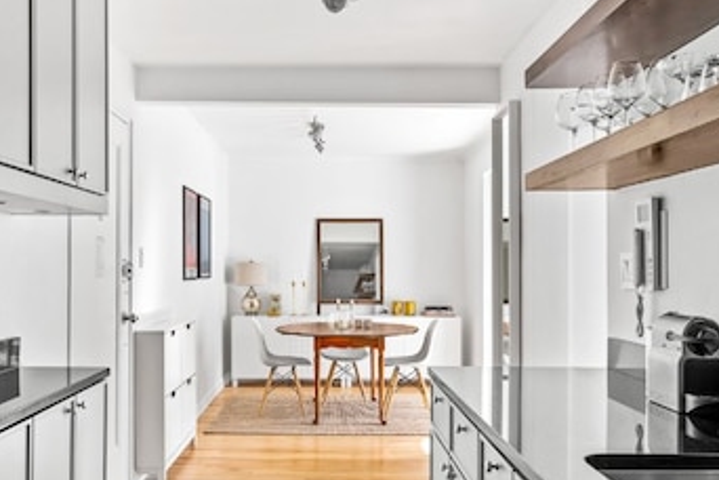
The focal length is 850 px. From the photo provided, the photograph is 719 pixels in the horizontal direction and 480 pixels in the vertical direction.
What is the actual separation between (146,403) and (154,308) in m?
0.81

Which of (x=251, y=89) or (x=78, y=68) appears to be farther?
(x=251, y=89)

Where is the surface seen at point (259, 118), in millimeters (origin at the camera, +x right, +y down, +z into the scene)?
(-799, -957, 6785)

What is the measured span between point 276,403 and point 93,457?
4.87 m

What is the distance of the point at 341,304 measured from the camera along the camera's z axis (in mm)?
8945

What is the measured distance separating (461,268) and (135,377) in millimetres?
4942

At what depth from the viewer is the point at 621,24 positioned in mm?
2160

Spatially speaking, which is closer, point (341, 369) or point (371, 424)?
point (371, 424)

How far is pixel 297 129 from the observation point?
23.9 feet

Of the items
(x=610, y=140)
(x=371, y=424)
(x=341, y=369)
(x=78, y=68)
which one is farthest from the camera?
(x=341, y=369)

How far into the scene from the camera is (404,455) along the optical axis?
549 centimetres

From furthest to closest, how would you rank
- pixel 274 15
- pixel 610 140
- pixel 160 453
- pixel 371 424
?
pixel 371 424
pixel 160 453
pixel 274 15
pixel 610 140

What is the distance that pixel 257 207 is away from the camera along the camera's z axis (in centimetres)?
899

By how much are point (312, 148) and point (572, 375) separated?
6.03 m

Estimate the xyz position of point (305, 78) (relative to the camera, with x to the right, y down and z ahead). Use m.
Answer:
(-0.31, -0.92, 4.89)

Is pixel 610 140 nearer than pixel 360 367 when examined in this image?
Yes

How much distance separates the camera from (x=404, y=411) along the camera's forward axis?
7.07 metres

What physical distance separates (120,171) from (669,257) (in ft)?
10.1

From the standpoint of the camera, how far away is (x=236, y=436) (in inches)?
238

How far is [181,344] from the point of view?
532 cm

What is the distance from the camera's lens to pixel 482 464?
1.94 m

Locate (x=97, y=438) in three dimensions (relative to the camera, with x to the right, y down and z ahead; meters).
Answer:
(-0.86, 0.65, 2.73)

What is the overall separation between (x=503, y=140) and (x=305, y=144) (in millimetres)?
3711
